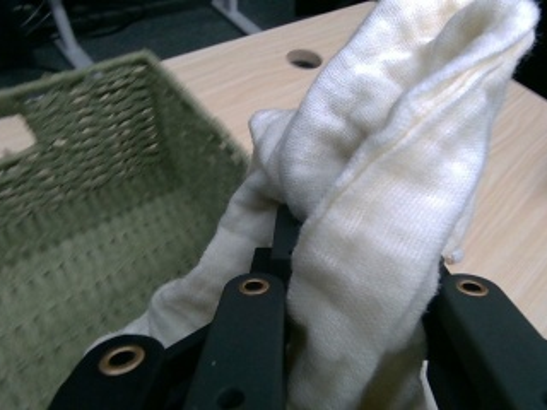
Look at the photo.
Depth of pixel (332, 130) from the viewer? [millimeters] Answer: It's about 91mm away.
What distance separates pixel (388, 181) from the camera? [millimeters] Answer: Somewhere near 69mm.
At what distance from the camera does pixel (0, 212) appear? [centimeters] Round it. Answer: It's about 30cm away.
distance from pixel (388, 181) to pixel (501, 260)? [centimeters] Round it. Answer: Roughly 33cm.
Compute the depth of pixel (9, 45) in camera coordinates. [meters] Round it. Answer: 1.37m from the camera.
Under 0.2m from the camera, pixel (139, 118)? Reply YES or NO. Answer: NO
